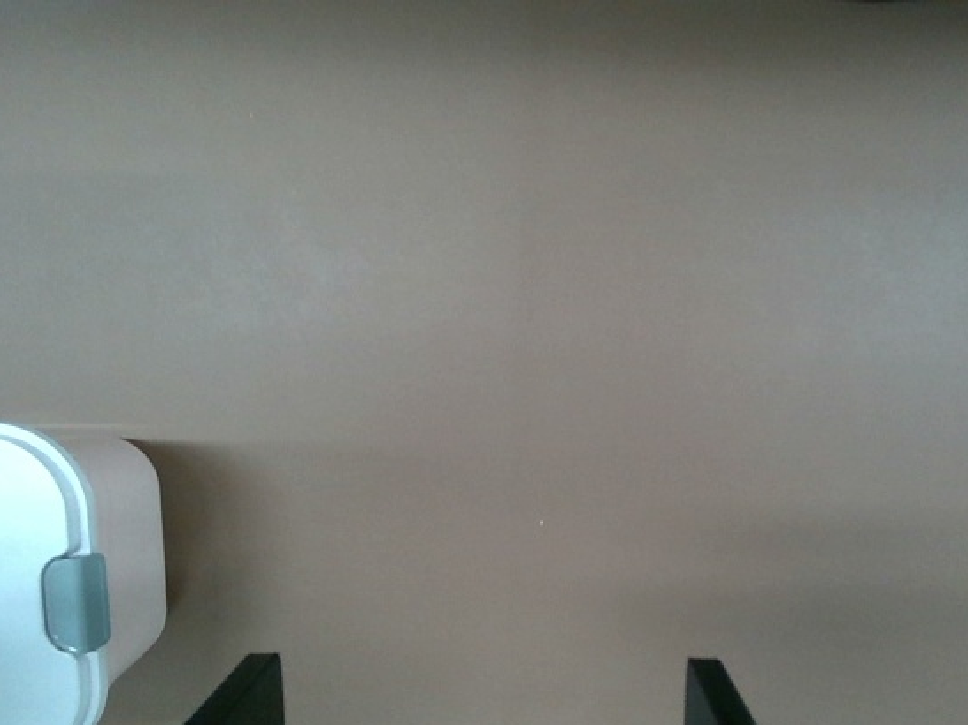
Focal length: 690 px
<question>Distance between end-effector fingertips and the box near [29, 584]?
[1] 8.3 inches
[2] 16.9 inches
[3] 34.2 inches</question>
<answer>2</answer>
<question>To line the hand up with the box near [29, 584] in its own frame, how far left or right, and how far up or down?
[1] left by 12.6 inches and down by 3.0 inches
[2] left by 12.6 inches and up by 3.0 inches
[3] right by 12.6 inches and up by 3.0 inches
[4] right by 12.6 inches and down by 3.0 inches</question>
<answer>1</answer>
